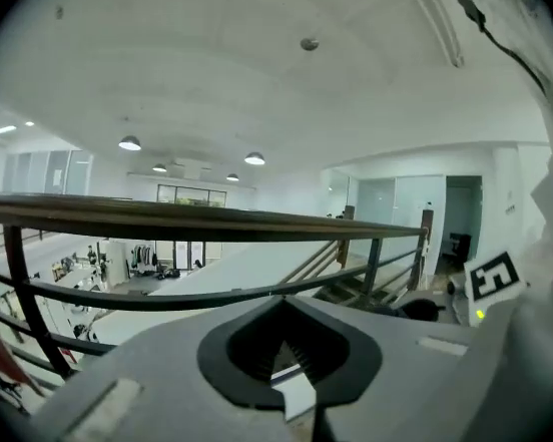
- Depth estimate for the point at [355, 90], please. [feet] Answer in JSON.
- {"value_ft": 7.2}
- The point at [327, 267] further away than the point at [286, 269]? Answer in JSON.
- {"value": true}
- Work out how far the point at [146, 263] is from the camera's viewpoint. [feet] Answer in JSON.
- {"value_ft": 18.7}
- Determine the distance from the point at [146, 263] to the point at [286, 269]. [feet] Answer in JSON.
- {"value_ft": 23.6}
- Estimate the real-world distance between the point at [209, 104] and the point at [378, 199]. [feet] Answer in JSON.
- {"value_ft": 16.7}
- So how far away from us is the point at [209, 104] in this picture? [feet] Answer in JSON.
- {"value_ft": 9.8}
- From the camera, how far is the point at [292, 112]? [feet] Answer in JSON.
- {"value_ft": 10.7}
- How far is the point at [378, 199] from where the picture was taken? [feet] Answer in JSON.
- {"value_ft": 12.6}
